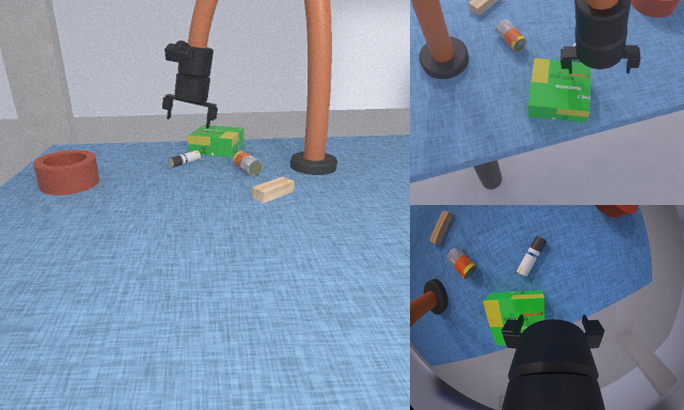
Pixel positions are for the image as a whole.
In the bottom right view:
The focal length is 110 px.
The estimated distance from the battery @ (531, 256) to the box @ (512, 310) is 9.3 cm.
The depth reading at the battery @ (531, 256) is 16.0 cm.
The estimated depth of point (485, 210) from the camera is 12.3 cm.
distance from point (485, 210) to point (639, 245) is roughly 37.4 cm
